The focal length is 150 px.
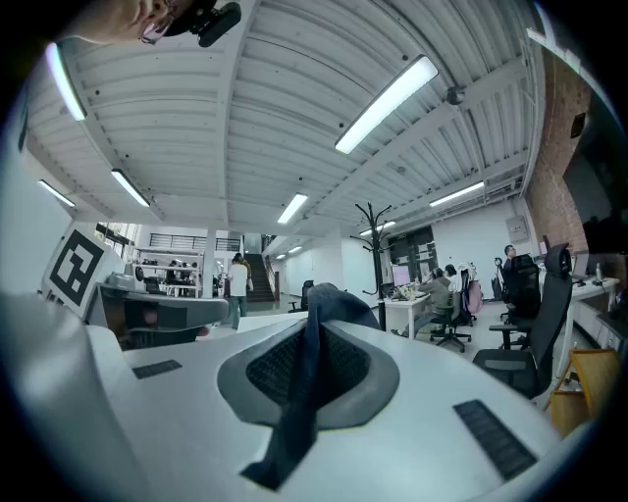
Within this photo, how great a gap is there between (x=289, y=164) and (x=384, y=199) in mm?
2367

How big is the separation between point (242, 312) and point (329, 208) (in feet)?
11.12

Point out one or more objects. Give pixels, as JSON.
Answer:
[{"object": "coat rack", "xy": [377, 256]}, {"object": "cloth", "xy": [305, 382]}]

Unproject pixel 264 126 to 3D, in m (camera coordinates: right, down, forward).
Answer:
(-0.594, -1.455, 1.427)

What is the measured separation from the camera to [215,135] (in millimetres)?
1397

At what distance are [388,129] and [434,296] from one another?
2390mm

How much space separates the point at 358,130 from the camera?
117.6cm

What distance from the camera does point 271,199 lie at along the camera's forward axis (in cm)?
310.6

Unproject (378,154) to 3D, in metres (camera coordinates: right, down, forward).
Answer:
(0.938, -1.381, 1.859)

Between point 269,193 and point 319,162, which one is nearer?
point 319,162

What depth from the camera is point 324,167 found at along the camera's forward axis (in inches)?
87.46

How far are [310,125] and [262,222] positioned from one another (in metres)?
3.28

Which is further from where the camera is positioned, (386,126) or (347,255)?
(347,255)

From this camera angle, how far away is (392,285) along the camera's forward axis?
86.53 inches

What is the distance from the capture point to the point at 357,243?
193.55 inches

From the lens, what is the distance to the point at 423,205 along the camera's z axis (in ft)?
9.98

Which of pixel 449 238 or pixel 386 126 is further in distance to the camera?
pixel 449 238

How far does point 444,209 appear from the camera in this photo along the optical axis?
11.116ft
